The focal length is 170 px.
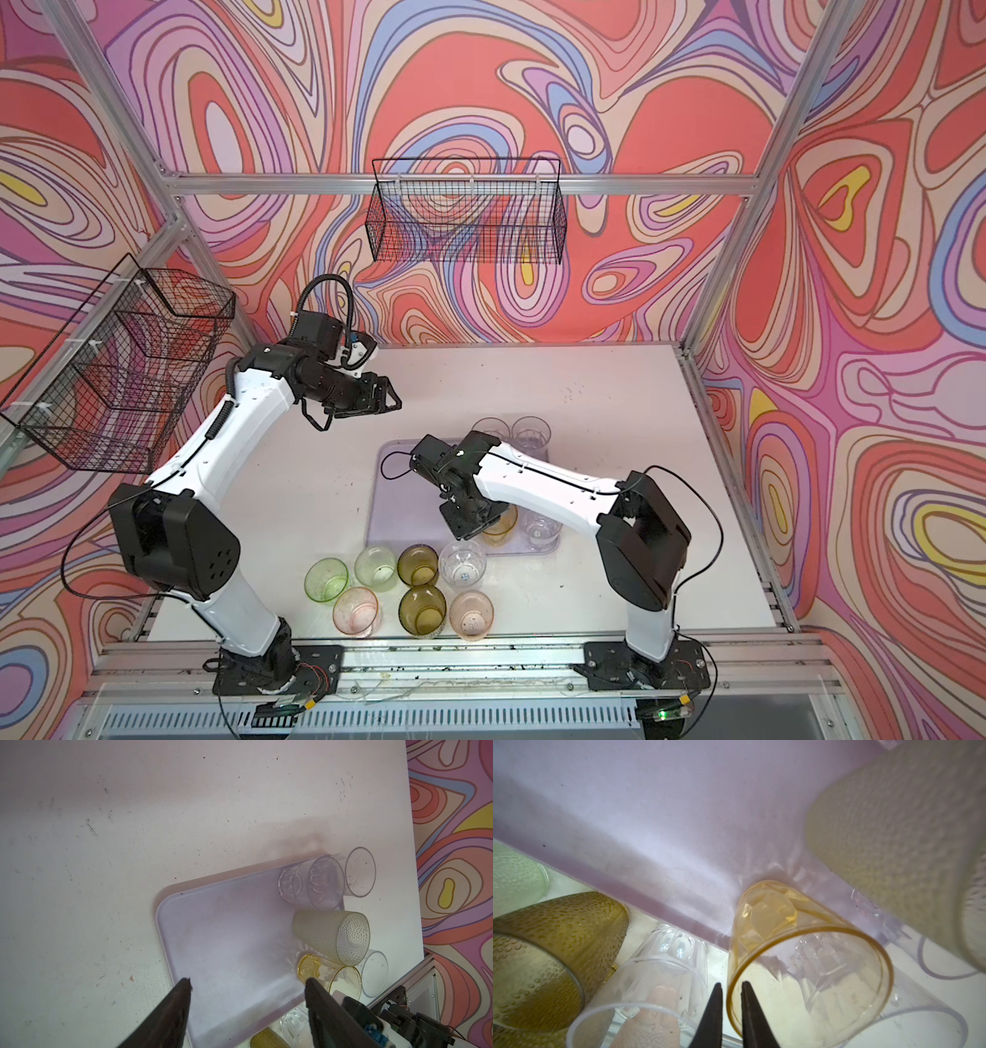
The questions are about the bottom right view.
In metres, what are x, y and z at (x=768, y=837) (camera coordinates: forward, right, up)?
(0.143, 0.032, 0.043)

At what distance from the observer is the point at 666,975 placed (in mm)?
115

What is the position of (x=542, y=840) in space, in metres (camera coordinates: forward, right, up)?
(0.137, -0.150, 0.040)

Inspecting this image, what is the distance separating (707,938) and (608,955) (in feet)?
0.262

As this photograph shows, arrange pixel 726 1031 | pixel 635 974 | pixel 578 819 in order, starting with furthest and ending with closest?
pixel 726 1031 → pixel 578 819 → pixel 635 974

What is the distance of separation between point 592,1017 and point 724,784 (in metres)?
0.173

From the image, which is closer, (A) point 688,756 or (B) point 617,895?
(A) point 688,756

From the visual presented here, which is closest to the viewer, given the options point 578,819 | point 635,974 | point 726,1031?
point 635,974

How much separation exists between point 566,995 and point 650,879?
0.337 feet

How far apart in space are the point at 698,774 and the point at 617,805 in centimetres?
6.5

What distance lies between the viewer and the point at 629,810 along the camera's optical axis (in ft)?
0.429

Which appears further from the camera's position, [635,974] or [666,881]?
[666,881]

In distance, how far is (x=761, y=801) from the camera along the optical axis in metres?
0.133

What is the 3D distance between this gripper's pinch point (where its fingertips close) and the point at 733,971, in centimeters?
1.7

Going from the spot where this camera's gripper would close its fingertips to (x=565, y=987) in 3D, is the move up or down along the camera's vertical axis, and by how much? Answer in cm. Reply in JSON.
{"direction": "down", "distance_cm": 1.9}

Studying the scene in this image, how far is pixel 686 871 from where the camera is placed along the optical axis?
0.151 meters

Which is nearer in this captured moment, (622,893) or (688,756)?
(688,756)

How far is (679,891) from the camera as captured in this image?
0.158m

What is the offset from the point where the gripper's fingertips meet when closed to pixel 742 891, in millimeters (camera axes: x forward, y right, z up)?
(66, 13, 52)

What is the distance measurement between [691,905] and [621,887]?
62 millimetres

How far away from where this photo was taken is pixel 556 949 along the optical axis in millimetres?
92

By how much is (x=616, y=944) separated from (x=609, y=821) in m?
0.090

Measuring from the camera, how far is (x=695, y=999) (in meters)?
0.115

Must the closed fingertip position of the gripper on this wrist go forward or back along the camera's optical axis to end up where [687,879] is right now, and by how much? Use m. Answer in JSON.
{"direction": "forward", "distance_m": 0.059}

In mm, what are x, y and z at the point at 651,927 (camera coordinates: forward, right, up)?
(175, -80, -32)

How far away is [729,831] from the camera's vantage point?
0.140 meters

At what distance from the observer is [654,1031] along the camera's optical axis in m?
0.156
